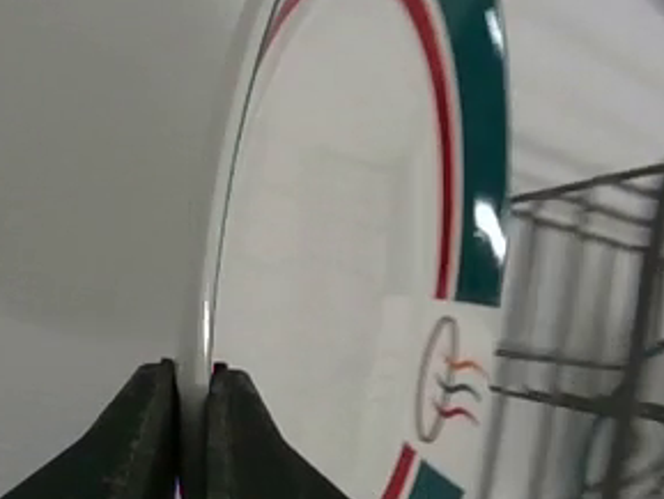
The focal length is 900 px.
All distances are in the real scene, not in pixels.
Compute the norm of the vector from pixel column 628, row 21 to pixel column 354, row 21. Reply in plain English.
12.7 inches
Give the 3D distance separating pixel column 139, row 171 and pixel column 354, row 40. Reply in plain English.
roughly 4.3 inches
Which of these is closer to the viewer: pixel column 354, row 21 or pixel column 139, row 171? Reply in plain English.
Pixel column 354, row 21, I think.
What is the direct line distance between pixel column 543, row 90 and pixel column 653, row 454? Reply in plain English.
Roughly 7.5 inches in a straight line.
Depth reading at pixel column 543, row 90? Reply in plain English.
Its depth is about 17.2 inches.
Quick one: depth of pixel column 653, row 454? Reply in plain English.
It's roughly 18.4 inches from the lens.
